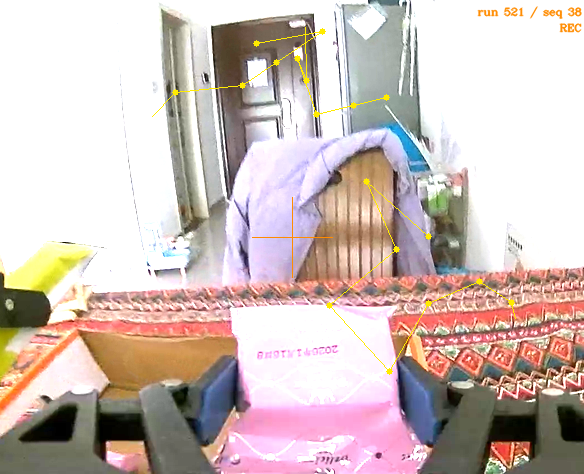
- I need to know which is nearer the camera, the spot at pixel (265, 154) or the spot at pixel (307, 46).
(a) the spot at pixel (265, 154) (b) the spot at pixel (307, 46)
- a
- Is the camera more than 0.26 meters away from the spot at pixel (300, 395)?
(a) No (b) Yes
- a
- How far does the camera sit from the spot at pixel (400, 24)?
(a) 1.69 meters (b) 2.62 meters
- b
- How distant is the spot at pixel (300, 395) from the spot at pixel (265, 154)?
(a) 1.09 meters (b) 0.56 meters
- a
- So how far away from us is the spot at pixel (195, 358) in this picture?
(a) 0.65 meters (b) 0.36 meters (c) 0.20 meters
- b
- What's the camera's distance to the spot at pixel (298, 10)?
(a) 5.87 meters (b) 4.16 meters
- b
